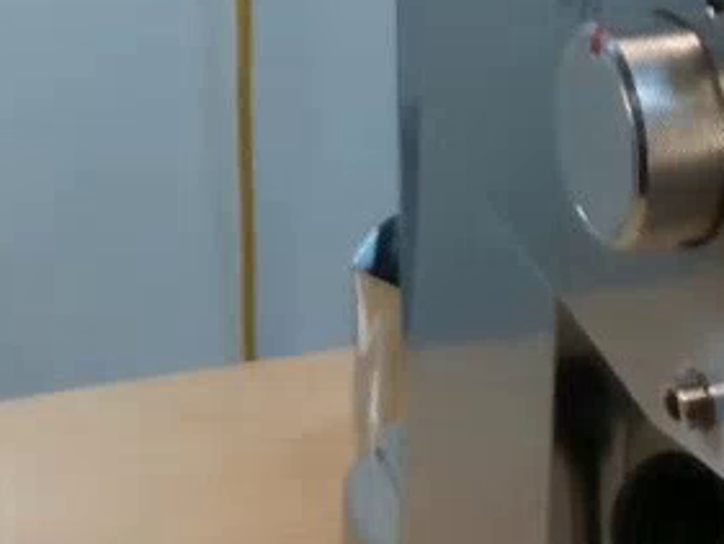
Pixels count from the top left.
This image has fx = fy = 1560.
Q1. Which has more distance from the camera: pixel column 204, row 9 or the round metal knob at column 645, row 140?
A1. Pixel column 204, row 9.

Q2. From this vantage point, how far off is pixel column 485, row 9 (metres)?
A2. ~0.348 meters.

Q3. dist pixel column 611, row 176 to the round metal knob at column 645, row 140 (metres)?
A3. ~0.014 meters.

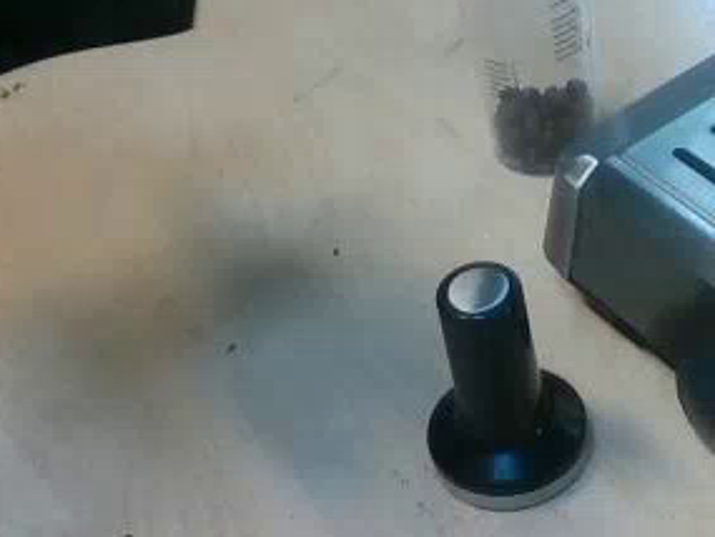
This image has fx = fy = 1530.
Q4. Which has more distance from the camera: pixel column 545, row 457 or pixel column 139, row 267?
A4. Pixel column 139, row 267.

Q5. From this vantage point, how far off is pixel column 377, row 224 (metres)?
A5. ~0.566 meters.

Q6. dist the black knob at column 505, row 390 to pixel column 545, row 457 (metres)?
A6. ~0.029 meters.

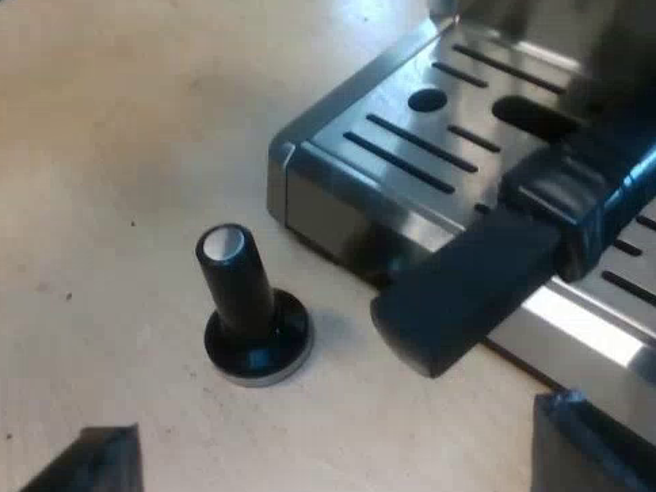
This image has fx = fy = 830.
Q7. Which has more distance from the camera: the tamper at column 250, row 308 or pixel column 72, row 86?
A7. Pixel column 72, row 86.

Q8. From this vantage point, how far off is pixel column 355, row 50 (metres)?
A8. ~0.535 meters.

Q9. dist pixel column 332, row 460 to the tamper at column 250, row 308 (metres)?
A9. ~0.073 meters.

